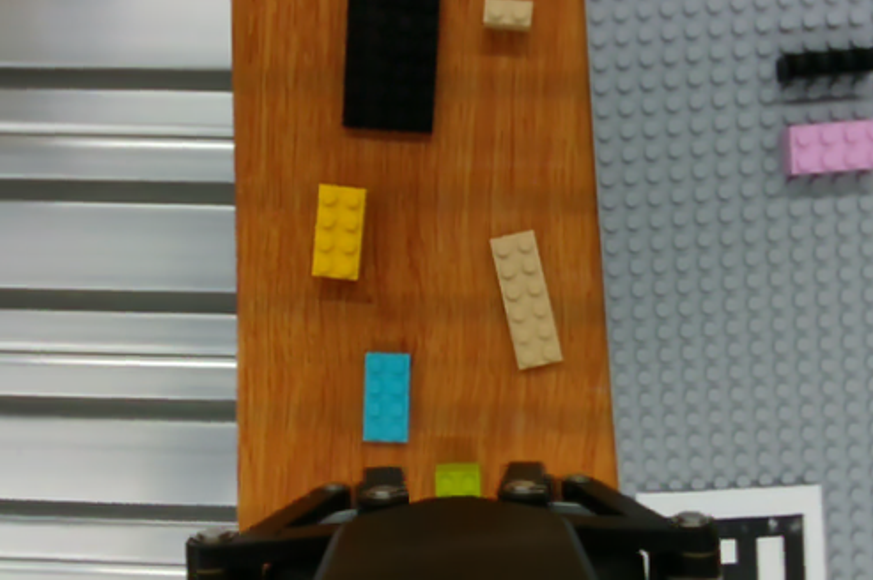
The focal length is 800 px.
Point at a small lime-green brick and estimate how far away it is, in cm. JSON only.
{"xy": [457, 474], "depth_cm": 28.7}
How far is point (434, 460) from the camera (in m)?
0.297
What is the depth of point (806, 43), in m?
0.278
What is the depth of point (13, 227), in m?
0.296
